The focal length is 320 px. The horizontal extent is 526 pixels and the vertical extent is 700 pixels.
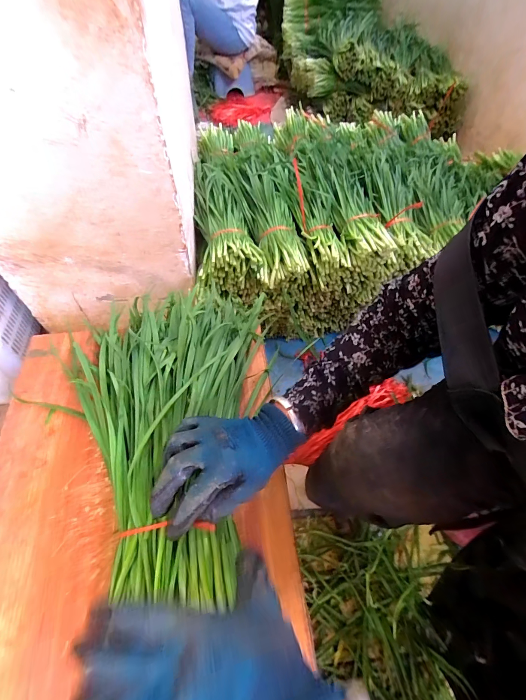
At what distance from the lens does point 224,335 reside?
51.4cm

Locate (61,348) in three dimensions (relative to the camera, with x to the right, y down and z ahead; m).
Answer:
(-0.336, -0.003, 0.537)

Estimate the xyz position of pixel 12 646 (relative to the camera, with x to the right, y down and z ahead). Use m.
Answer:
(-0.265, 0.314, 0.341)

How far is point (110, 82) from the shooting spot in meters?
0.411

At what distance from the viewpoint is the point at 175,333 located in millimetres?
532

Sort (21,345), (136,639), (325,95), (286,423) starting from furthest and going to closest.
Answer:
(325,95)
(21,345)
(286,423)
(136,639)

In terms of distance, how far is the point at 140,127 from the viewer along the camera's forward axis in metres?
0.453

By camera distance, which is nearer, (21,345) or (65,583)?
(65,583)

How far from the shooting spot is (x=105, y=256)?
64.7cm

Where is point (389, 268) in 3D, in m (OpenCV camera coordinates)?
(0.282, -0.181, 0.715)

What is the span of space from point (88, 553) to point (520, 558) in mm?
512

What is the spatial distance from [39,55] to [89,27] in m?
0.072

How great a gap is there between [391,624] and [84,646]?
22.77 inches

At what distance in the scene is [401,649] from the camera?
1.875 ft

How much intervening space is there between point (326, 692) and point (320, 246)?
0.635 metres

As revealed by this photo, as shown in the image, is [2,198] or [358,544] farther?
[358,544]

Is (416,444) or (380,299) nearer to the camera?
(416,444)

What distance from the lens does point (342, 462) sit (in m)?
0.307

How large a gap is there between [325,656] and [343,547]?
16.6cm

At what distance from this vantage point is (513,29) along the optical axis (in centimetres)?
135.4

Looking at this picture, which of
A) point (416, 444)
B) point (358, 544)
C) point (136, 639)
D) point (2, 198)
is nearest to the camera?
point (136, 639)

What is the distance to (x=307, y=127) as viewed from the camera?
103.2cm

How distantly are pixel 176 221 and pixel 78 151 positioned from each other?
17.7cm
